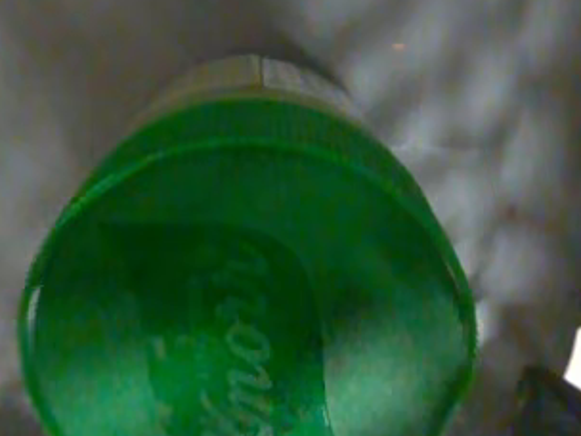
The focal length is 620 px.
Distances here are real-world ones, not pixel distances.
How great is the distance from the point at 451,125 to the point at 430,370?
9.0cm

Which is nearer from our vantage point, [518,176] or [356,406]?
[356,406]

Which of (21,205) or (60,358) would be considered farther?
(21,205)

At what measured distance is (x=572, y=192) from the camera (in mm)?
166

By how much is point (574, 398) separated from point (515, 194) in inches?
3.86

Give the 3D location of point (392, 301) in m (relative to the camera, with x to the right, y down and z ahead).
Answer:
(0.014, 0.011, 0.088)

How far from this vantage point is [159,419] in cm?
9.3

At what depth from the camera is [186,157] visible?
3.15 inches

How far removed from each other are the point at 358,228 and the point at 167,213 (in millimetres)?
26

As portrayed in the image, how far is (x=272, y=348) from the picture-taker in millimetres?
90

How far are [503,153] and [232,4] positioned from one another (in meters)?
0.08

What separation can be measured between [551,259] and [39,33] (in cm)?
14.8

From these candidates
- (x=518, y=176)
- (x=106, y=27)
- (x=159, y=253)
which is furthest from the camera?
(x=518, y=176)

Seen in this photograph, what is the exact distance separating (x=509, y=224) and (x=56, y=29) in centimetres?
13.2

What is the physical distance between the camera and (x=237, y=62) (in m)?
0.15

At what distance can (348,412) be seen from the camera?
9.3 cm

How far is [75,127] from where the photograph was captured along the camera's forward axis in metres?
0.16

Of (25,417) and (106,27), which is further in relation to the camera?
(25,417)

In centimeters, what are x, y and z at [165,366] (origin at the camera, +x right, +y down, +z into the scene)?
(-1.8, 2.1, 9.0)

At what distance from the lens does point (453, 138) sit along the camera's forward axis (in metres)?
0.17

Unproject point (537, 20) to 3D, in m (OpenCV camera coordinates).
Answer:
(0.060, -0.049, 0.155)

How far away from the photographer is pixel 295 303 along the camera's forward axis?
8.8 centimetres

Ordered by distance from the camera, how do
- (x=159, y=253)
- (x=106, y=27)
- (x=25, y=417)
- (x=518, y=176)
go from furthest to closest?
(x=25, y=417), (x=518, y=176), (x=106, y=27), (x=159, y=253)
